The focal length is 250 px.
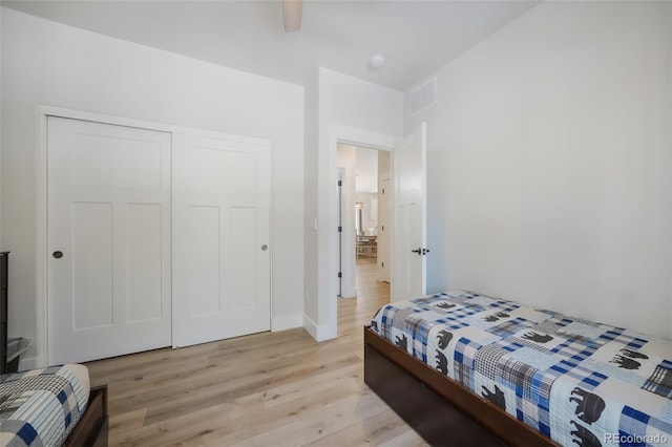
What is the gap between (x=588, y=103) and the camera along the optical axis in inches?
62.4

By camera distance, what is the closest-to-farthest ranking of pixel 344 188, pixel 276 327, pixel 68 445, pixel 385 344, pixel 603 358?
pixel 68 445, pixel 603 358, pixel 385 344, pixel 276 327, pixel 344 188

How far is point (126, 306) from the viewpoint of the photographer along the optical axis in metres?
2.15

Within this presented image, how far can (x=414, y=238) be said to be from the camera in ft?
8.06

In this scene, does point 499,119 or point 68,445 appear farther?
point 499,119

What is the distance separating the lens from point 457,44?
2227mm

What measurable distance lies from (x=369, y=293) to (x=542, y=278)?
265 cm

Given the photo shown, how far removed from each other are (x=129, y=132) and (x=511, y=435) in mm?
3179

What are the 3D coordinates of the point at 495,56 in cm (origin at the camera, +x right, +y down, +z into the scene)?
(135, -142, 211)

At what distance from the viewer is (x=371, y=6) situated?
182cm

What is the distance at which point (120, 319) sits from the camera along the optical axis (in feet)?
6.98

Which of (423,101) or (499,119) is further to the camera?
(423,101)

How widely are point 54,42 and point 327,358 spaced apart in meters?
3.31

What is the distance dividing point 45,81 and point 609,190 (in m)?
3.98

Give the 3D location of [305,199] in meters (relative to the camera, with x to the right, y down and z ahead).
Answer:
(-0.35, -0.27, 2.81)

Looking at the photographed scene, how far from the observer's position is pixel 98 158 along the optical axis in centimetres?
206

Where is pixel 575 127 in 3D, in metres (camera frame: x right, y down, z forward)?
(1.58, -0.63, 1.64)

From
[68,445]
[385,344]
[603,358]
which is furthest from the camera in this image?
[385,344]

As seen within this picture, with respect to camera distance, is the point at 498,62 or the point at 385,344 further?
the point at 498,62

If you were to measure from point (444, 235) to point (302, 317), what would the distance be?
5.84 ft

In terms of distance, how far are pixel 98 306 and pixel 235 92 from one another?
2281 mm

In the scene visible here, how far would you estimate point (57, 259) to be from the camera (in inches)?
76.8

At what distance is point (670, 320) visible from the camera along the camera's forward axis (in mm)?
1311
